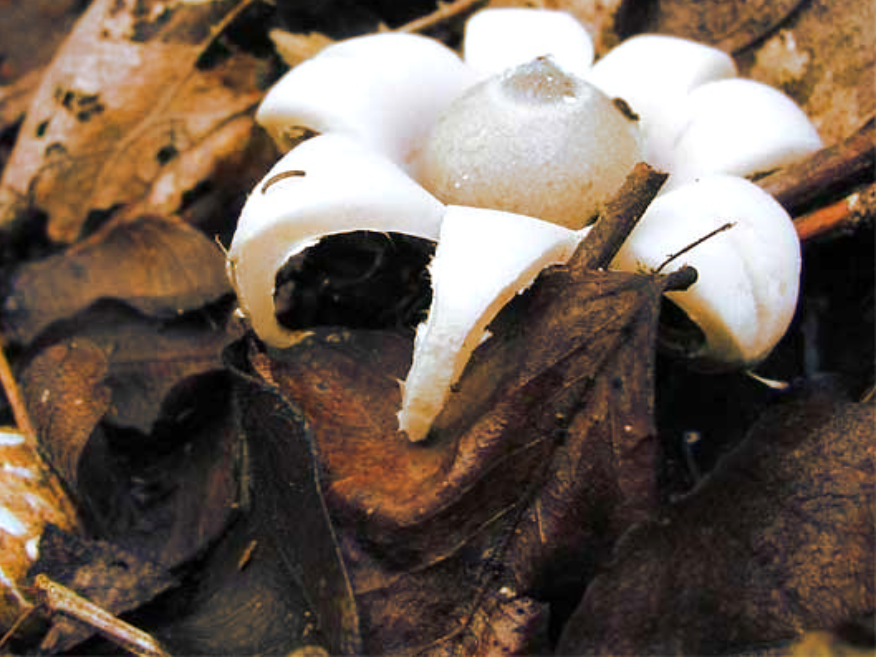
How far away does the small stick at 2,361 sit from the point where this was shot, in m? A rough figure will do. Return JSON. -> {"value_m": 0.20}
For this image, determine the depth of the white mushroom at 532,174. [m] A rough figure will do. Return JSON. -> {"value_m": 0.17}
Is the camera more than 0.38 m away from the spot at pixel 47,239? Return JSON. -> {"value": false}
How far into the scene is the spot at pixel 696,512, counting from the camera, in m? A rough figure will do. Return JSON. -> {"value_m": 0.16}
